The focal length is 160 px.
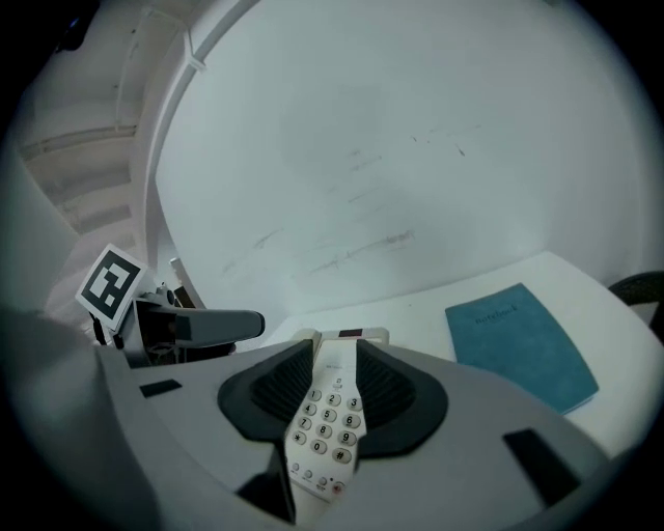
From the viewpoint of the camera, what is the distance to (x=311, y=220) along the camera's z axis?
391 millimetres

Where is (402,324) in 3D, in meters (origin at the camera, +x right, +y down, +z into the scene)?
(0.137, 0.118, 0.286)

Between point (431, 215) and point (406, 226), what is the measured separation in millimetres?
57

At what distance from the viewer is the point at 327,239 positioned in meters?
0.39

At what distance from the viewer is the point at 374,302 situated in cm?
40.0

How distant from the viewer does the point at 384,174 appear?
0.952 feet

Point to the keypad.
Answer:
[324,420]

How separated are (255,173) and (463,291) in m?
0.61

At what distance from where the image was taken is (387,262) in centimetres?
35.5

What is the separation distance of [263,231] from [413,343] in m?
0.49

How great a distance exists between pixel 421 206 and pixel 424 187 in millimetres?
40

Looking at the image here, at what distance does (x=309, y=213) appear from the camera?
38.7 centimetres

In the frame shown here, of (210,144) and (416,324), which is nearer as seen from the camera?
(416,324)

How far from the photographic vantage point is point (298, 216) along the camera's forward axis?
1.317 feet

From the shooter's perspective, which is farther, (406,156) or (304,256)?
(304,256)

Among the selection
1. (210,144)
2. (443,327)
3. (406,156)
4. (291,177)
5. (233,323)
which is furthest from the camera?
(210,144)

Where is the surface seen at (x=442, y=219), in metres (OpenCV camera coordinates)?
(0.223, -0.093, 0.276)

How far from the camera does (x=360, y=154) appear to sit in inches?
11.45
